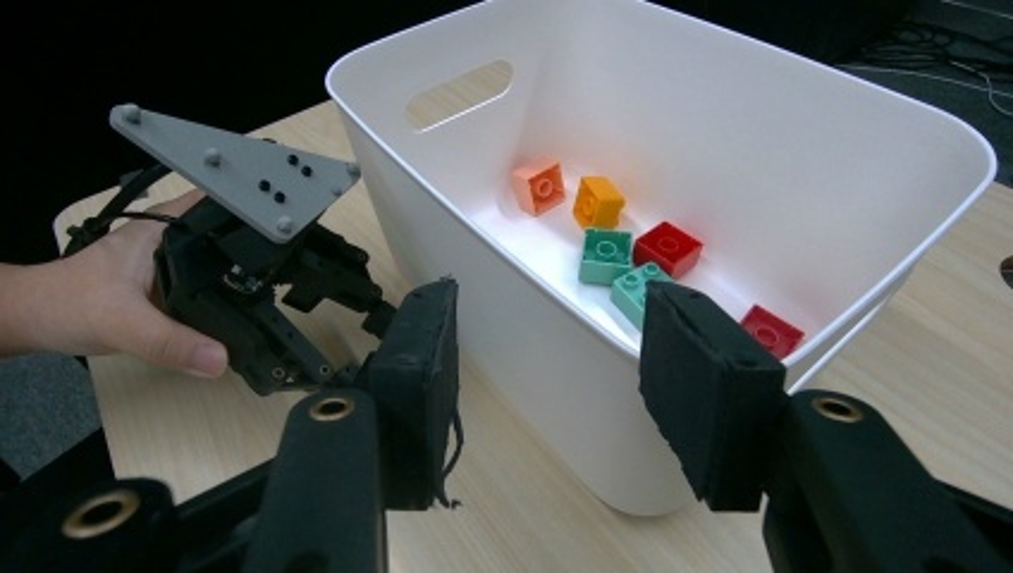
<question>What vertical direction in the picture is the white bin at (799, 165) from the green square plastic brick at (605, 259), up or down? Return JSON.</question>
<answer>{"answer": "up"}</answer>
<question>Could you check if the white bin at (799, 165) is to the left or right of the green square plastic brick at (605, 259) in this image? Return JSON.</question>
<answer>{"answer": "right"}</answer>
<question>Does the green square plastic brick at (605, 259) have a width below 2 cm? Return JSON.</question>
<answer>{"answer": false}</answer>
